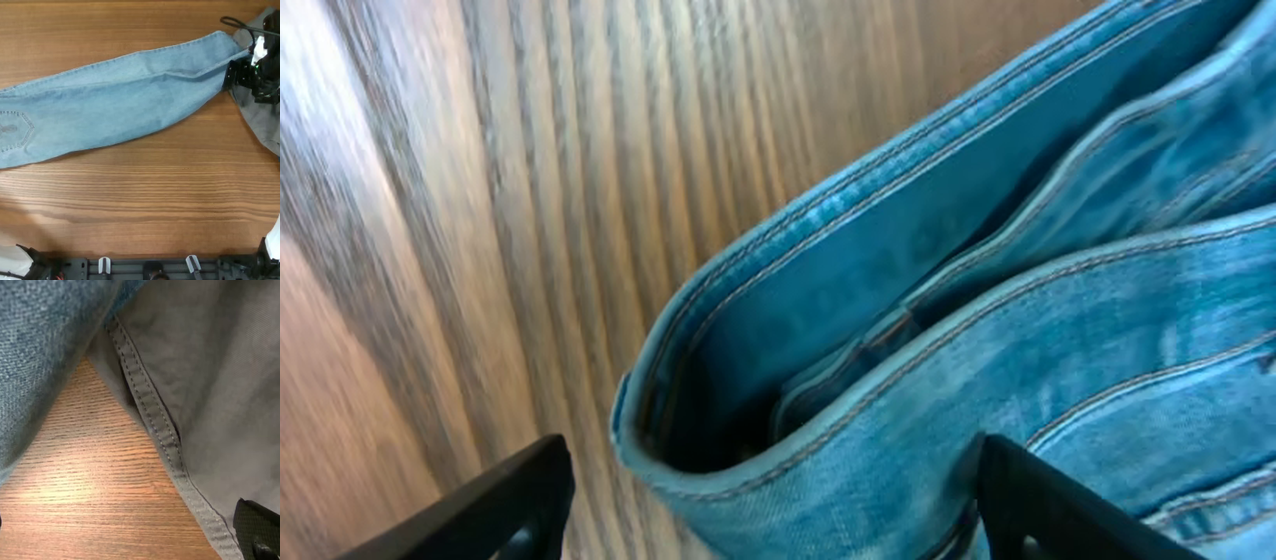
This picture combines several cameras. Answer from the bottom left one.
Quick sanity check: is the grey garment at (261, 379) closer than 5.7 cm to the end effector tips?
no
